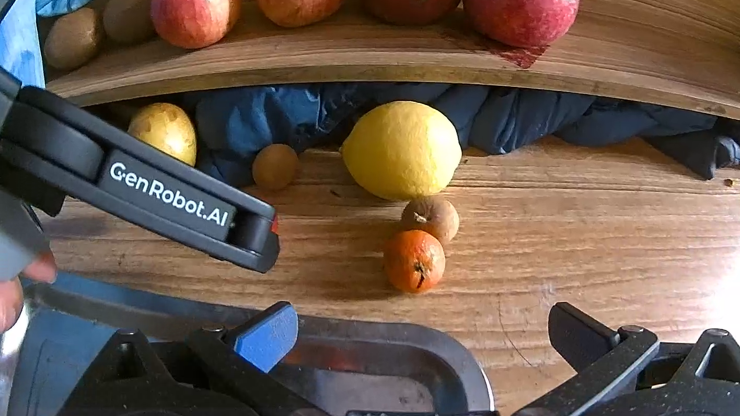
Q: In this image, is the lemon at (x=402, y=152) narrower than 40 mm? Write 1 for yes and 0 for no.
A: 0
Q: If I'm looking through this camera, how far away is the plain yellow-brown round fruit at (x=163, y=126)? Use a full sentence.
A: The camera is 194 mm from the plain yellow-brown round fruit at (x=163, y=126).
